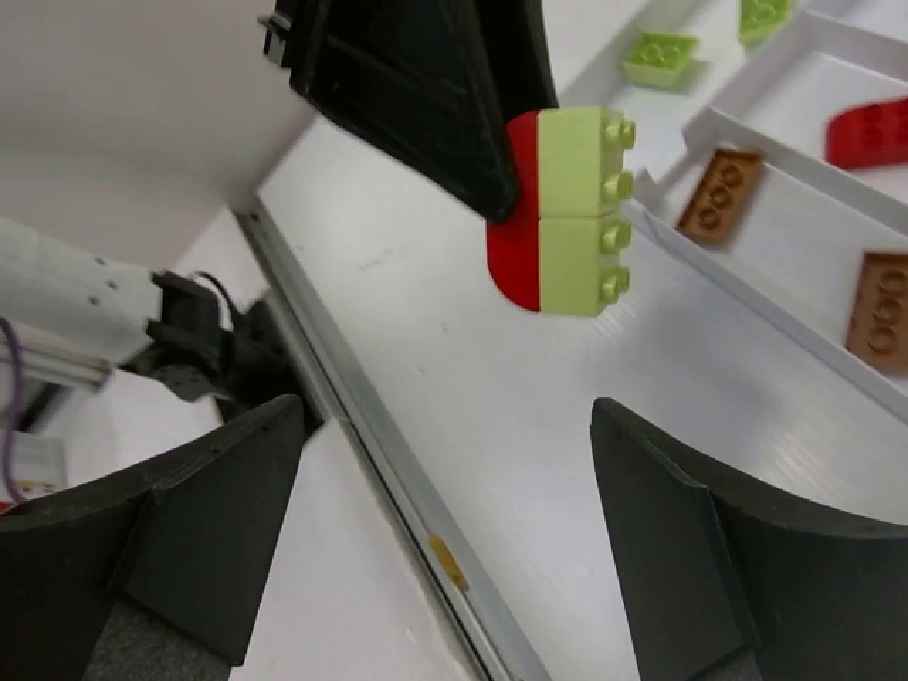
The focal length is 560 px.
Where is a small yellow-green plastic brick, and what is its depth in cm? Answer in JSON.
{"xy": [585, 180], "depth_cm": 16.6}
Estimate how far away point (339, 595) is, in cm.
42.6
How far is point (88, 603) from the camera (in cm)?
6.6
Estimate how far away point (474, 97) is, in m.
0.168
